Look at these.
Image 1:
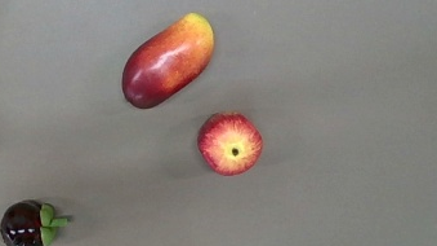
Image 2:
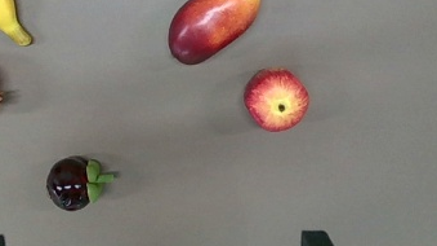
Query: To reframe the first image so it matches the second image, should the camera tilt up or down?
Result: down
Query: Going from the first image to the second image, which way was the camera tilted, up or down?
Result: down
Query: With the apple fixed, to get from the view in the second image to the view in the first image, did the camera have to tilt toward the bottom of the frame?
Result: no
